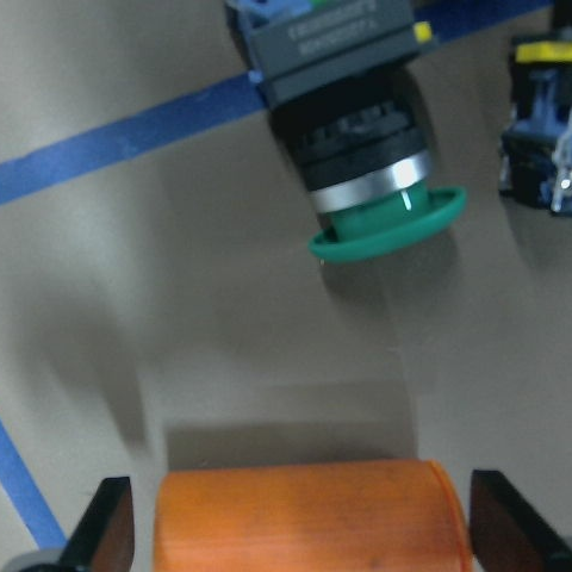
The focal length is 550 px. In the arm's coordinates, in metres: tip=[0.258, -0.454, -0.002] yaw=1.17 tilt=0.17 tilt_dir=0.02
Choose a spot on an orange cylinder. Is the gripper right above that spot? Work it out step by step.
Orange cylinder: at (310, 518)
Where the gripper would land: (296, 486)
Offset right in the image: about 0.001 m
Offset up in the image: about 0.003 m
Image right, in the arm's axes = (cos(yaw), sin(yaw)) = (cos(1.17), sin(1.17)) = (0.390, 0.921)
Image up, in the arm's axes = (-sin(yaw), cos(yaw)) = (-0.921, 0.390)
Move = offset right * image right + offset up * image up = 0.001 * (0.390, 0.921) + 0.003 * (-0.921, 0.390) = (-0.002, 0.002) m
New position = tip + move = (0.258, -0.454) + (-0.002, 0.002) = (0.256, -0.452) m
Length of the move = sqrt((-0.002)^2 + 0.002^2) = 0.003 m
Lined up (within 0.02 m)? 0.003 < 0.02, so yes
